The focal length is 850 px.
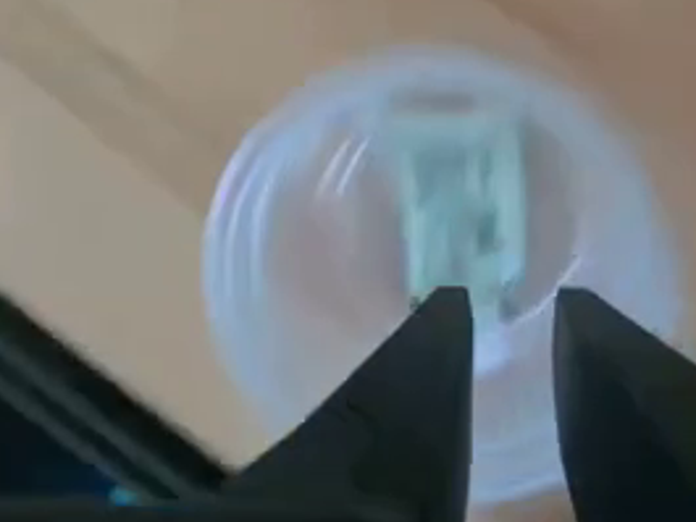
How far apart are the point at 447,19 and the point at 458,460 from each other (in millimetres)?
158

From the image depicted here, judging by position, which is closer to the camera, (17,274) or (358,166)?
(358,166)

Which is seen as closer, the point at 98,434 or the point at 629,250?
the point at 629,250

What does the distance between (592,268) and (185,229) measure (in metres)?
0.121

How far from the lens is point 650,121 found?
8.25 inches

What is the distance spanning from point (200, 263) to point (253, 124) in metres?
0.048

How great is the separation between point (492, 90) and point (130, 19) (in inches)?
4.17

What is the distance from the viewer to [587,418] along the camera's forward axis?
0.275 ft

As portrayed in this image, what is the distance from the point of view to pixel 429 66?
21.8 centimetres

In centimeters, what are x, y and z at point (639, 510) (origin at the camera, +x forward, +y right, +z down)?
(7.0, 2.4, 2.0)

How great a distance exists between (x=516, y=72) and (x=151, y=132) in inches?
4.30

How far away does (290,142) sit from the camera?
0.762ft

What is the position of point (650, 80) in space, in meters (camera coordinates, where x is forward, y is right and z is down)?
(0.206, 0.076, -0.046)

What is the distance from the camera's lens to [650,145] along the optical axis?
212mm

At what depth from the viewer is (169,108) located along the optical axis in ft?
0.819

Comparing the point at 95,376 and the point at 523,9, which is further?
the point at 95,376

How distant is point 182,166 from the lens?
25.5cm

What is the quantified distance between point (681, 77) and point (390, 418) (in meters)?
0.167

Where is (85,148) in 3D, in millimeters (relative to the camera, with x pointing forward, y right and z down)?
(263, -78, -35)

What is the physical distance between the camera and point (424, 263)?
9.13 inches

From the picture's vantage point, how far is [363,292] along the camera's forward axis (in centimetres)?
24.0
